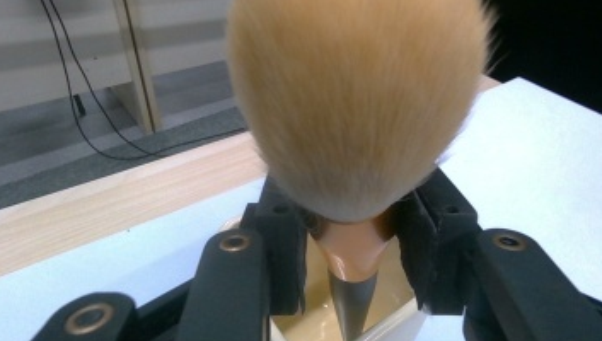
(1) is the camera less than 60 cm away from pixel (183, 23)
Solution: No.
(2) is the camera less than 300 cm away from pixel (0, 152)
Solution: Yes.
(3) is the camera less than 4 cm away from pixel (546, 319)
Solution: No.
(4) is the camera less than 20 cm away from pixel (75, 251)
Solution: No.
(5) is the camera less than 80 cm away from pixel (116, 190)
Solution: Yes.
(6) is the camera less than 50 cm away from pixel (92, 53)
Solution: No.
